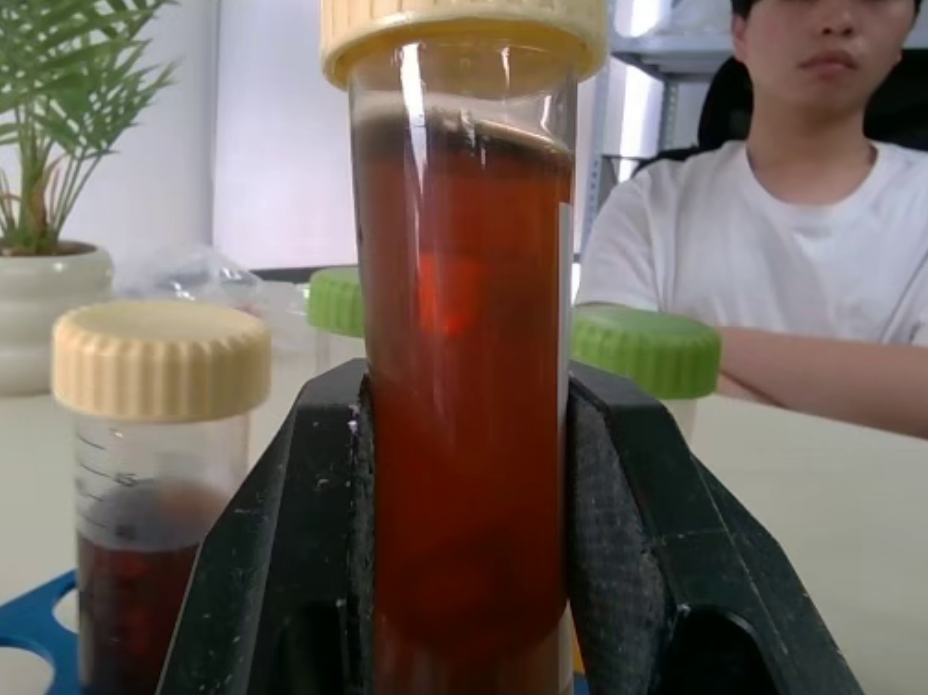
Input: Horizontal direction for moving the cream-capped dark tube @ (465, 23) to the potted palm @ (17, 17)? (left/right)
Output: left
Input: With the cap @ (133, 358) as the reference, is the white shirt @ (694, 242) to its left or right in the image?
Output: right
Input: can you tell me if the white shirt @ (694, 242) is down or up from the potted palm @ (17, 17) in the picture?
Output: down
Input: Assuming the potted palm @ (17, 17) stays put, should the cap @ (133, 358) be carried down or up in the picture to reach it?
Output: up
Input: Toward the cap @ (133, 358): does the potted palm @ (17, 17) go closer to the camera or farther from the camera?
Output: closer
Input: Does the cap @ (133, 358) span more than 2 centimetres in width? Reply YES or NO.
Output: YES
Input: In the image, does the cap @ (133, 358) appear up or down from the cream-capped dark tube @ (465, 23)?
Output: down
